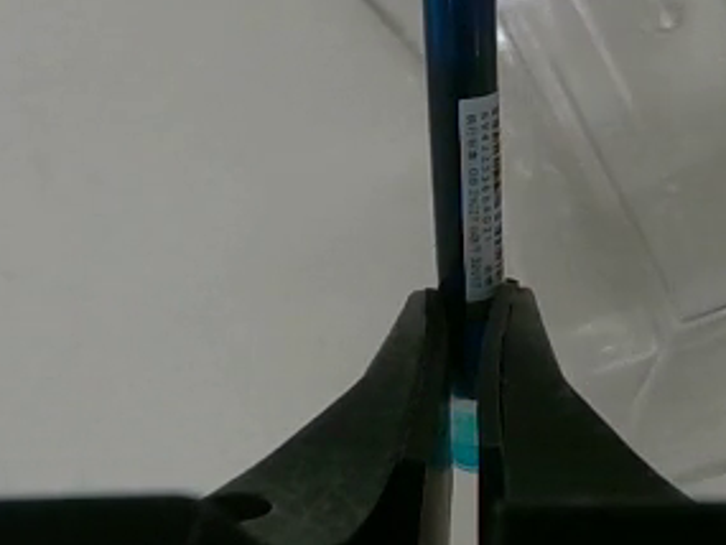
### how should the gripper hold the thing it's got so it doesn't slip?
keep a steady, gentle squeeze on it and avoid sudden twists.

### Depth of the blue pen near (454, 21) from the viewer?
0.115 meters.

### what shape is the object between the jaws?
long, thin and cylindrical

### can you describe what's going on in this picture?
a dark two-fingered gripper is holding a slim dark blue pen-like item with a white printed sticker on it. behind it is a plain pale surface, with some clear, shiny plastic on the right.

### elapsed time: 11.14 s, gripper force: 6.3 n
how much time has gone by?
11.14 s

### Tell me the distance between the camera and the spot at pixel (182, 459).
0.311 meters.

